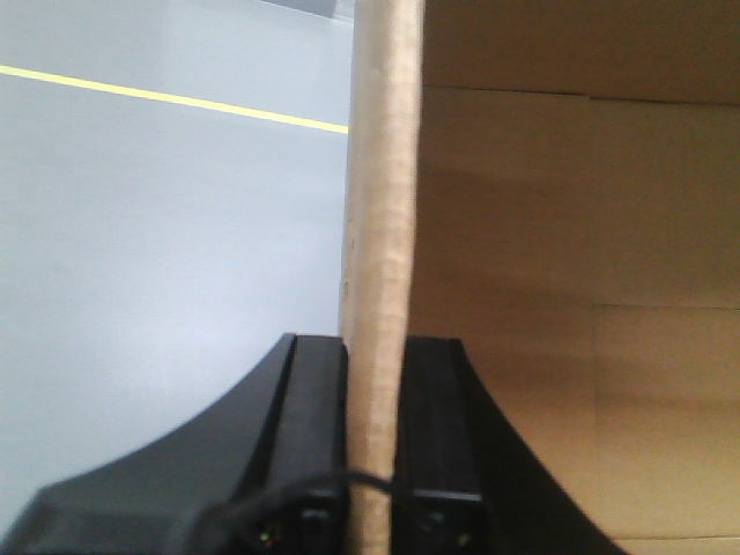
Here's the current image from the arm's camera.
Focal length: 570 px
So which is further, point column 128, row 468 or point column 504, row 391?
A: point column 128, row 468
B: point column 504, row 391

B: point column 504, row 391

is the camera less than 50 centimeters away from point column 467, row 260
A: No
B: Yes

B: Yes

Which is closest to the camera between point column 556, row 96 and point column 105, row 473?
A: point column 556, row 96
B: point column 105, row 473

B: point column 105, row 473

